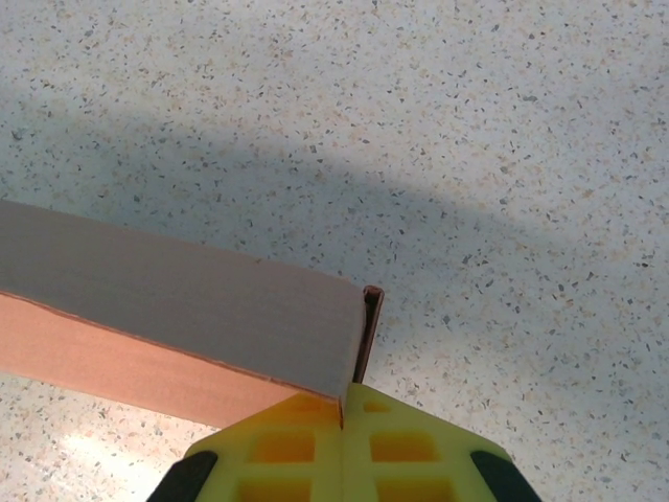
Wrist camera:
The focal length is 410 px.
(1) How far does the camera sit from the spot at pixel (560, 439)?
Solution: 186 millimetres
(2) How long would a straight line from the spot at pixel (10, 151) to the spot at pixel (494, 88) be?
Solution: 270 millimetres
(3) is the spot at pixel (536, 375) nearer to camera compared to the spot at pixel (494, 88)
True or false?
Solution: true
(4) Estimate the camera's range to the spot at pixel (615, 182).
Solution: 209 millimetres
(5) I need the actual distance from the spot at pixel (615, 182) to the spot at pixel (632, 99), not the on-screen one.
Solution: 49 millimetres
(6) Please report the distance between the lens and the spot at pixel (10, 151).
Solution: 226 millimetres
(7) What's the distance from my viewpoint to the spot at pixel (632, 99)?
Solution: 217 millimetres
